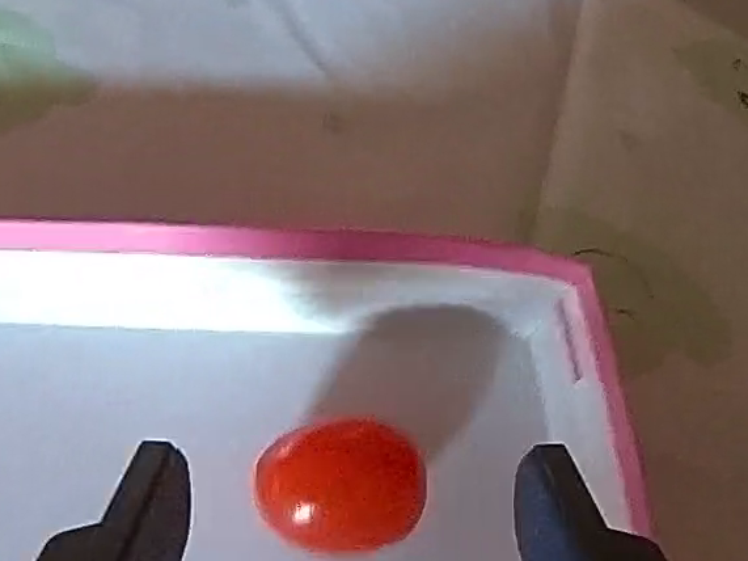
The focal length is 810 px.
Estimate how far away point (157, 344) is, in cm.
16.6
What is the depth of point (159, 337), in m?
0.167
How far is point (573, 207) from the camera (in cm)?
21.7
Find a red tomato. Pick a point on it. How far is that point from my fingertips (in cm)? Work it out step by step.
Where the fingertips would meet: pixel (346, 457), depth ≈ 13.1 cm
Red tomato: pixel (343, 484), depth ≈ 13.9 cm
Ahead = object depth − fingertip depth = 13.9 − 13.1 = 0.8 cm
Right of the fingertips ≈ -0.1 cm
Down from the fingertips ≈ 0.7 cm
Straight-line distance = √(ahead² + right² + down²) = √(0.8² + (-0.1)² + 0.7²) = 1.1 cm
